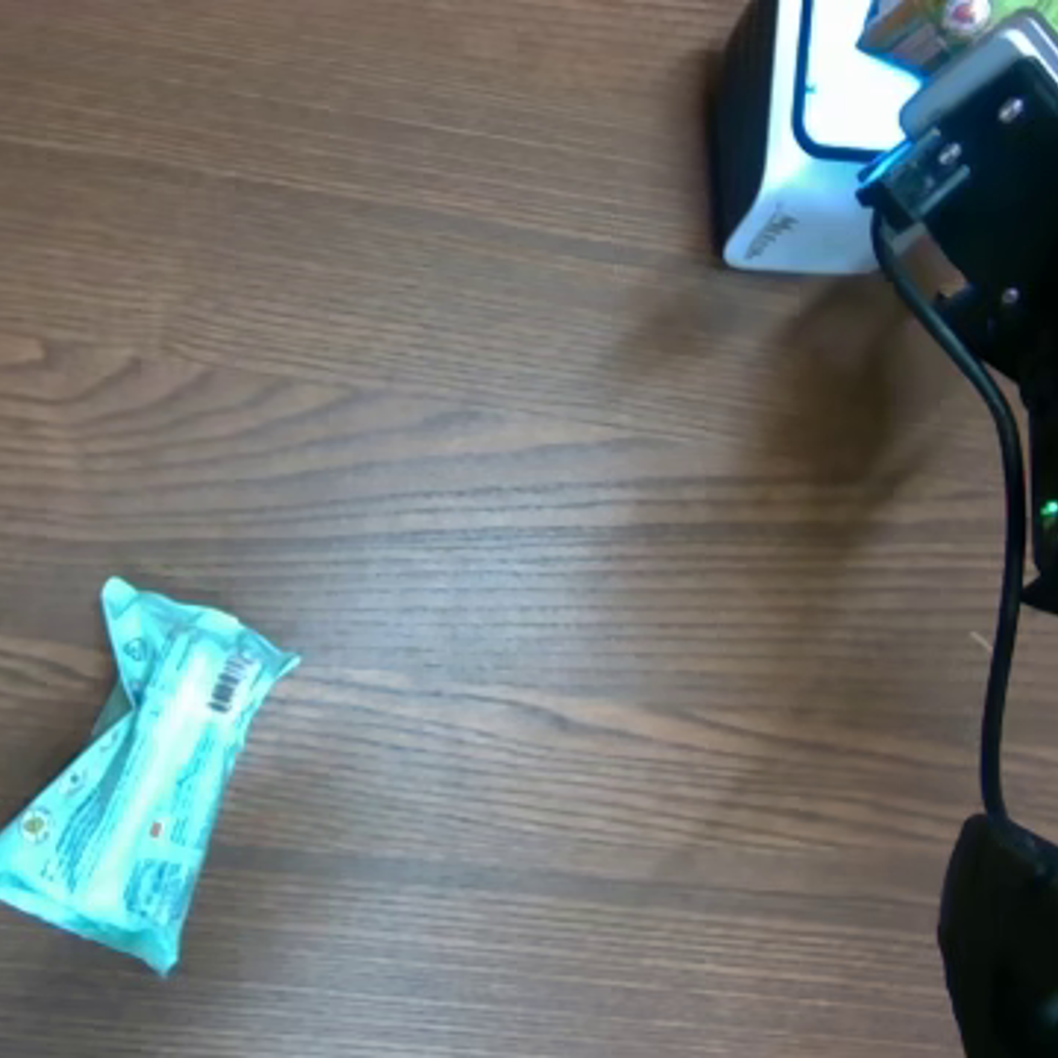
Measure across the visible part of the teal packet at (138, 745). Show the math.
Actual size: about 12.2 cm
Edge pixels: (63, 927), (197, 607)
Apparent size = sqrt((197 - 63)^2 + (927 - 607)^2) = 347 px
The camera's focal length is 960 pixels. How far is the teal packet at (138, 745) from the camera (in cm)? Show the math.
Depth = focal length * actual size / apparent size = 960 * 12.2 / 347 = 33.8 cm
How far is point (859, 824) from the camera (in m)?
0.421
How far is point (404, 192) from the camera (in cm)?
43.8
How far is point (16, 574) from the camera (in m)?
0.380
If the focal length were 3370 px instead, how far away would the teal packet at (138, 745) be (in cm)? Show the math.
Depth = focal length * actual size / apparent size = 3370 * 12.2 / 347 = 118.5 cm
